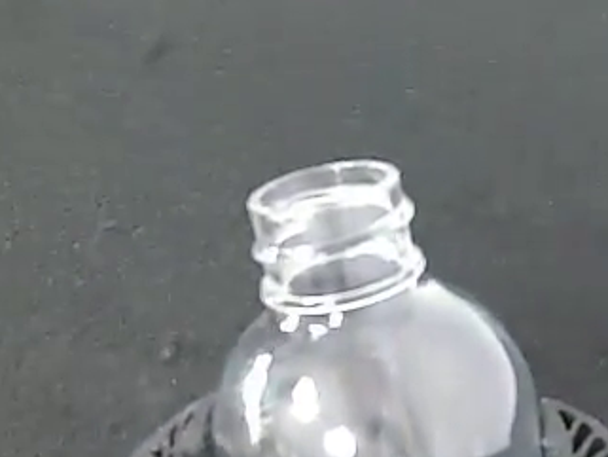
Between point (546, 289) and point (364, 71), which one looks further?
point (364, 71)

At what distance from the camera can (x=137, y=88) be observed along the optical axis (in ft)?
1.139

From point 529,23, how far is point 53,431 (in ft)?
0.728

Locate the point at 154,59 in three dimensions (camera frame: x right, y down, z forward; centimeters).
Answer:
(-5.9, -6.6, 35.4)

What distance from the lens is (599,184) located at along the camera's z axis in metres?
0.282

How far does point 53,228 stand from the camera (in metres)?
0.317

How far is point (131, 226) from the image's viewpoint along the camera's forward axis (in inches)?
12.22

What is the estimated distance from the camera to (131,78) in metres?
0.350

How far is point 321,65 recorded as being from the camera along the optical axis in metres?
0.335

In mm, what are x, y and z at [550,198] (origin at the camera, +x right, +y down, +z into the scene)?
(82, -10, 283)

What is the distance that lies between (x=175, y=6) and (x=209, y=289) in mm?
138

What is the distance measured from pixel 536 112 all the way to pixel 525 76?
0.057 feet

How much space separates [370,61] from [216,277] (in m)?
0.105

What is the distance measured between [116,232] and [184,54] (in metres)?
0.084

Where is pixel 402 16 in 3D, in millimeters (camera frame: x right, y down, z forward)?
(39, -83, 342)

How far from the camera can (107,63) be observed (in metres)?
0.358

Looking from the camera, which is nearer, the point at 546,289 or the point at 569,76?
the point at 546,289

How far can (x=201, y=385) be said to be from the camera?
27.1cm

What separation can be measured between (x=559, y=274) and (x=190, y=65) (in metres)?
0.168

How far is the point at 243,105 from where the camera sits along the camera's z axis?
13.06 inches

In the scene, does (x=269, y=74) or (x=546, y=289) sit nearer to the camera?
(x=546, y=289)
